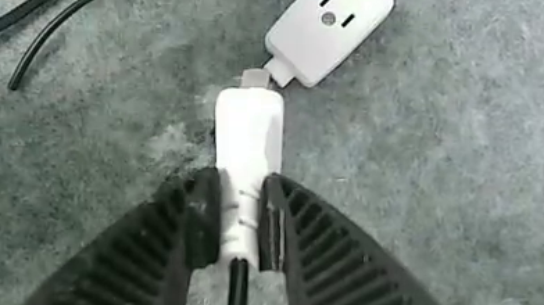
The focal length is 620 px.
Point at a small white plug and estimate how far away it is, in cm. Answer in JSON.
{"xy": [249, 110], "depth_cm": 14.1}
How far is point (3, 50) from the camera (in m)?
0.253
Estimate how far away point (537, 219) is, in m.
0.255
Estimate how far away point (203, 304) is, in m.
0.237
